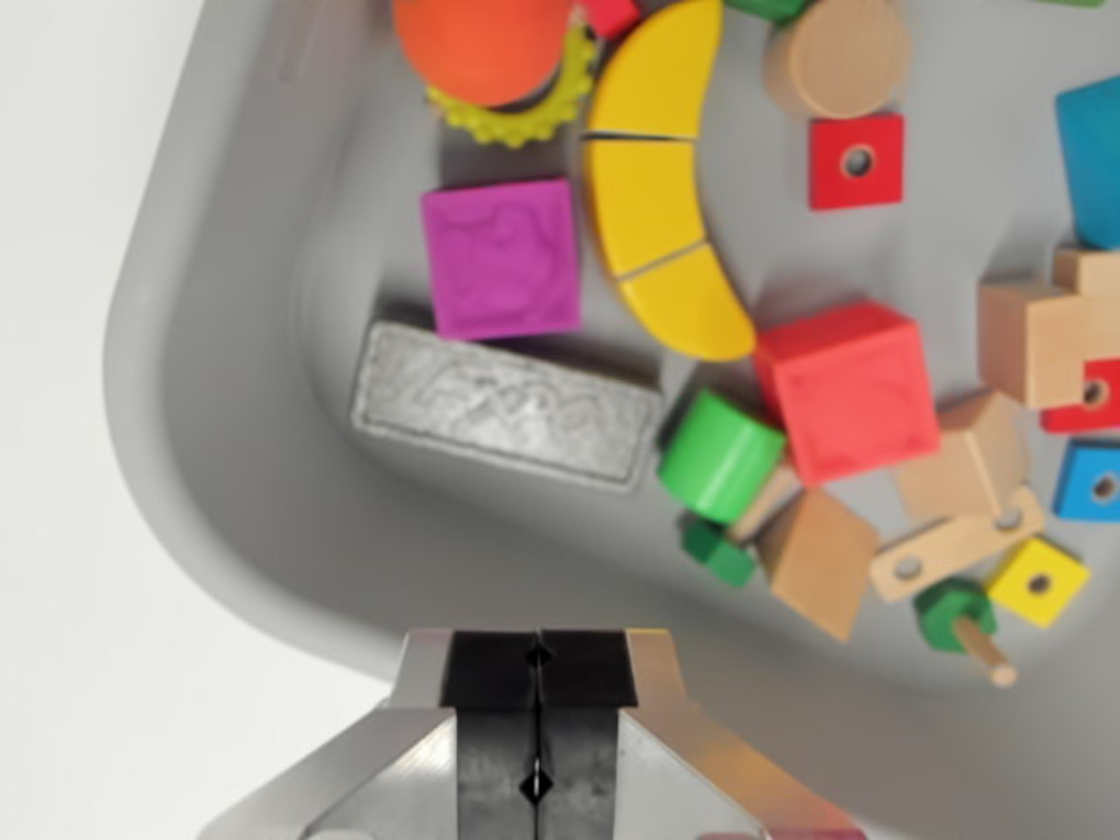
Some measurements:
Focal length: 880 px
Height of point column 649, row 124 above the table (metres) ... 0.029
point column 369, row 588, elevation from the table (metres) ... 0.094
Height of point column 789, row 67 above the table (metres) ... 0.040
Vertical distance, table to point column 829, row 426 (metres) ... 0.050
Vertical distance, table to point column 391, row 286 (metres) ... 0.000
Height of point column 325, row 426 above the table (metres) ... 0.018
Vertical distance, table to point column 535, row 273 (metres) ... 0.051
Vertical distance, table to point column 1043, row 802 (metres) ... 0.077
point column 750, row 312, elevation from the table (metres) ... 0.000
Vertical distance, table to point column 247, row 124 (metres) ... 0.094
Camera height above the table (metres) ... 0.381
